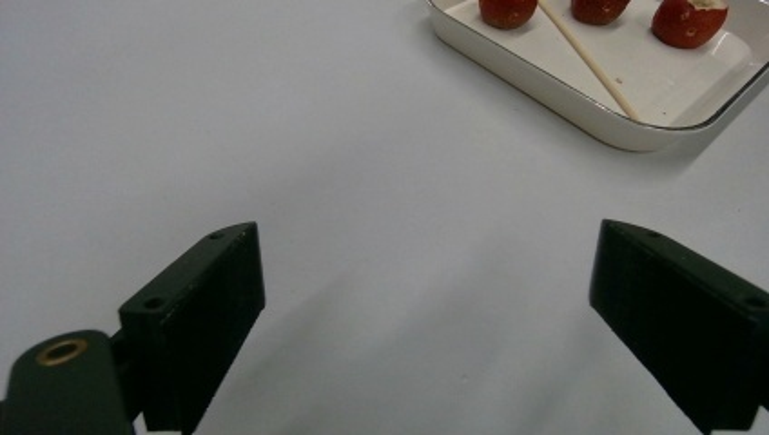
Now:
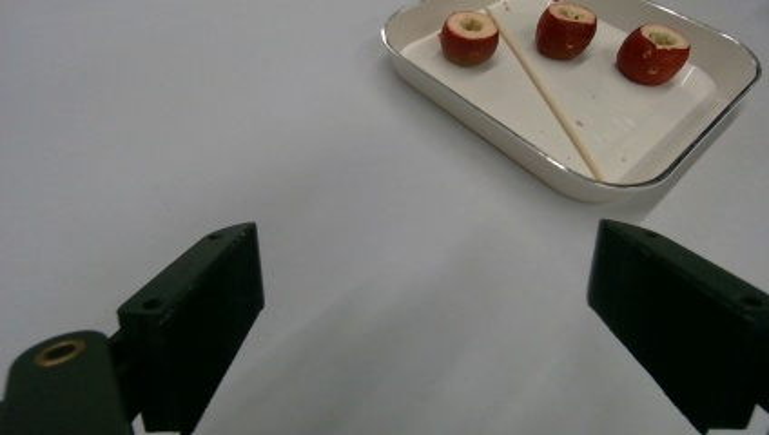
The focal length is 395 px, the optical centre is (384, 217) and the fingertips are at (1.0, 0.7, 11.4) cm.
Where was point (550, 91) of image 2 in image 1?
[588, 52]
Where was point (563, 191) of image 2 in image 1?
[609, 139]
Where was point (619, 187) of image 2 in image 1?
[669, 130]
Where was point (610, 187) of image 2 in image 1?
[660, 130]
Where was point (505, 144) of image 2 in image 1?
[549, 96]
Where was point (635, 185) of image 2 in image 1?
[684, 129]
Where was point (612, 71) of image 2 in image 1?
[647, 36]
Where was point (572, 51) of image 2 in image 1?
[608, 15]
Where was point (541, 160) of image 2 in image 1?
[589, 107]
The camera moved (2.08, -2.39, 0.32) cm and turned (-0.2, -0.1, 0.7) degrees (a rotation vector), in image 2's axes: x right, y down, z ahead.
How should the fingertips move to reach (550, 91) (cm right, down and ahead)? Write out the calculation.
Same point in image 1: (588, 52)
Lens distortion: small
Without the rotation = (588, 52) rotated by (0.2, 0.1, -0.7) degrees = (587, 48)
Parallax in y = 48 - 91 = -43 px
Pixels from centre = 48 - 217 = -169 px
Depth = (focal length * move down - pixels from centre * move ahead) / parallax = (395 * (-2.39) - (-169) * 0.32) / (-43) = (-944.05 - (-54.08)) / (-43) = -889.97 / (-43) = 20.7 cm
Right of the camera = (x - centre x) * depth / focal length = (550 - 384) * 20.7 / 395 = 8.7 cm
Down from the camera = (y - centre y) * depth / focal length = (91 - 217) * 20.7 / 395 = -6.6 cm
From the fingertips = (right, down, depth) - fingertips = (8.7, -6.6, 20.7) - (1.0, 0.7, 11.4) = (7.7, -7.3, 9.3) cm
Would closing now pinch that exact spot? no
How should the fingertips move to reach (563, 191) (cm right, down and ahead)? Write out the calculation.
Same point in image 1: (609, 139)
Lens distortion: small
Without the rotation = (609, 139) rotated by (0.2, 0.1, -0.7) degrees = (609, 135)
Parallax in y = 135 - 191 = -56 px
Pixels from centre = 135 - 217 = -82 px
Depth = (focal length * move down - pixels from centre * move ahead) / parallax = (395 * (-2.39) - (-82) * 0.32) / (-56) = (-944.05 - (-26.24)) / (-56) = -917.81 / (-56) = 16.4 cm
Right of the camera = (x - centre x) * depth / focal length = (563 - 384) * 16.4 / 395 = 7.4 cm
Down from the camera = (y - centre y) * depth / focal length = (191 - 217) * 16.4 / 395 = -1.1 cm
From the fingertips = (right, down, depth) - fingertips = (7.4, -1.1, 16.4) - (1.0, 0.7, 11.4) = (6.4, -1.8, 5.0) cm
Would closing now pinch that exact spot? no
